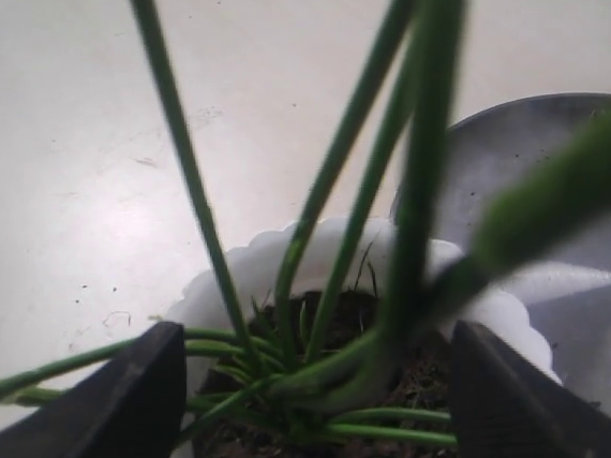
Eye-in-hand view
L/R of the crumbly soil at [410, 446] w.r.t. gripper	Right
sensor-to-crumbly soil at [410, 446] distance	168 mm
